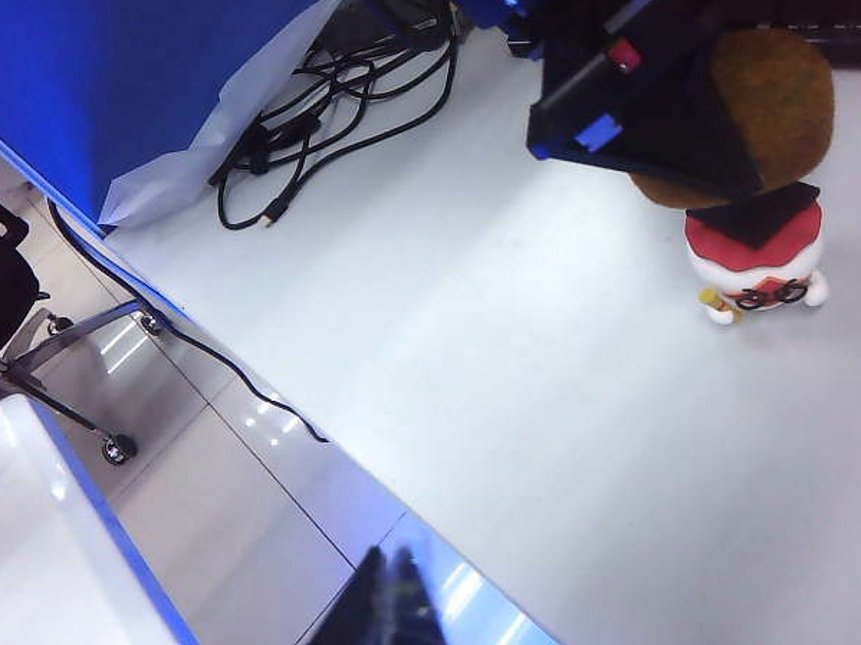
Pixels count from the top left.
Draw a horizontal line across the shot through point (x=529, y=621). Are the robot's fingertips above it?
yes
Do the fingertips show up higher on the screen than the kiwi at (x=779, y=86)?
no
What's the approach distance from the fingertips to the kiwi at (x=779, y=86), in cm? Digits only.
14.8
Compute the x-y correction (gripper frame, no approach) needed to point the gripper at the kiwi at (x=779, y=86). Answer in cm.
right 10.8, up 3.1
